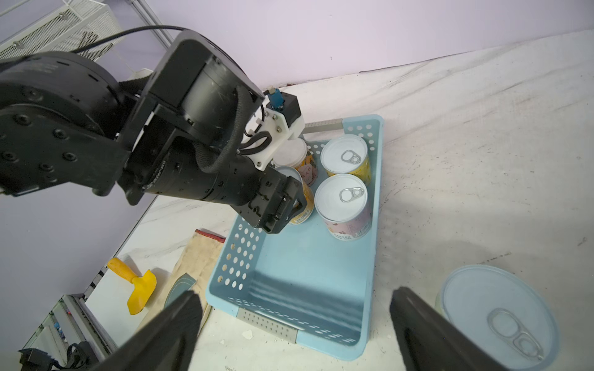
Tell me the distance between the light blue basket at (298,276) and the pink can at (343,207). Round it.
13 cm

What's the minimum gripper opening that fits around the pink can? Round it.
7 cm

